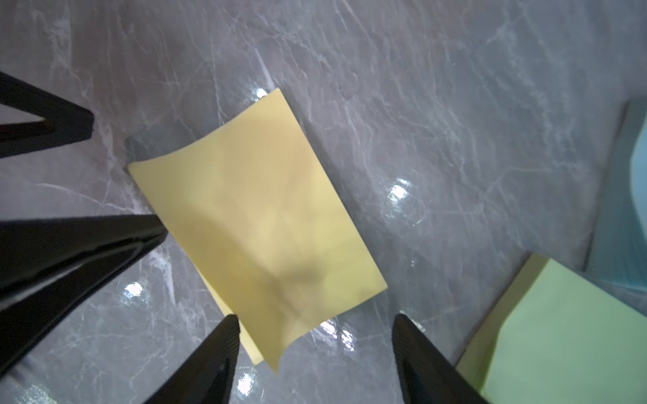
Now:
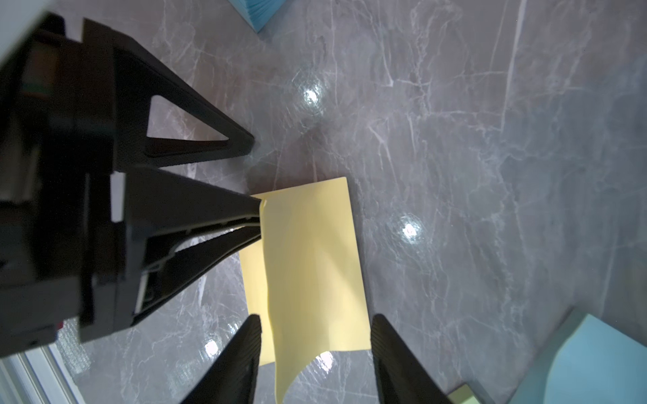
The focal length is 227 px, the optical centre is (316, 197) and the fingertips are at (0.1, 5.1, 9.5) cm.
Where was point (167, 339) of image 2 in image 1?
[147, 365]
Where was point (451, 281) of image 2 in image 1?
[475, 134]
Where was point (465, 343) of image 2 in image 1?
[516, 204]
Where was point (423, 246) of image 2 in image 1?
[426, 104]
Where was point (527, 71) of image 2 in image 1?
out of view
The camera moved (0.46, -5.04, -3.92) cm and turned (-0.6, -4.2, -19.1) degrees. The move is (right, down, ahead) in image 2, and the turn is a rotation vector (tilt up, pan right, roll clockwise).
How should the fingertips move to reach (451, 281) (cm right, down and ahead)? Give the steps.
Same point in image 1: (475, 134)
Lens distortion: small, but non-square pixels can throw off triangulation
Depth ≈ 14.1 cm
Right of the camera ≈ 8.4 cm
Down from the camera ≈ 4.9 cm
Offset = (right, down, depth) - fingertips = (8.4, 4.9, 14.1) - (0.1, 5.1, 9.5) = (8.3, -0.2, 4.6) cm
Between the fingers? no
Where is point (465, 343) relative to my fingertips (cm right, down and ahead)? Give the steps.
Same point in image 1: (516, 204)
Lens distortion: small, but non-square pixels can throw off triangulation
Depth ≈ 14.0 cm
Right of the camera ≈ 9.2 cm
Down from the camera ≈ 8.5 cm
Offset = (right, down, depth) - fingertips = (9.2, 8.5, 14.0) - (0.1, 5.1, 9.5) = (9.1, 3.4, 4.5) cm
Between the fingers? no
